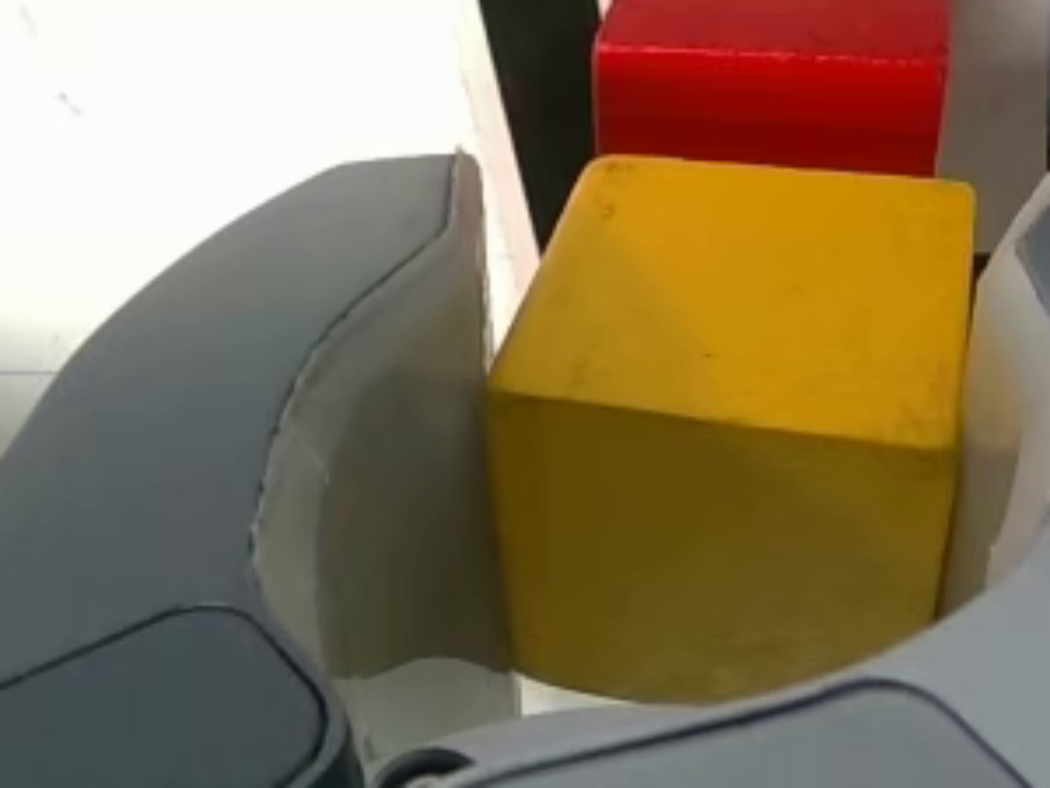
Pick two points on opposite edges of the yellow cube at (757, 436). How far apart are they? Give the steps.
Actual span ≈ 3.7 cm
Edges: (489, 416), (956, 452)
Span in pixels = √((956 - 489)² + (452 - 416)²) = 468 px
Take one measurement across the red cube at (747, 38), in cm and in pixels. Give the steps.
Actual span ≈ 3.9 cm
Edges: (600, 33), (946, 46)
Span in pixels = √((946 - 600)² + (46 - 33)²) = 346 px
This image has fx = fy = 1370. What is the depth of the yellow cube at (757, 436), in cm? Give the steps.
Distance = focal length · actual span / span in pixels = 1370 · 3.7 / 468 = 10.8 cm
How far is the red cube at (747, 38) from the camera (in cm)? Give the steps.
Distance = focal length · actual span / span in pixels = 1370 · 3.9 / 346 = 15.4 cm
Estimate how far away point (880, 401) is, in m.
0.106
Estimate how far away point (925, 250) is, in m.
0.119
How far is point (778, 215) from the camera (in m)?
0.125
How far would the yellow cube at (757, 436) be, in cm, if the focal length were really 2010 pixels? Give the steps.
Distance = focal length · actual span / span in pixels = 2010 · 3.7 / 468 = 15.9 cm
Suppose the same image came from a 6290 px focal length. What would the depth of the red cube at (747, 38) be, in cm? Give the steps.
Distance = focal length · actual span / span in pixels = 6290 · 3.9 / 346 = 70.9 cm
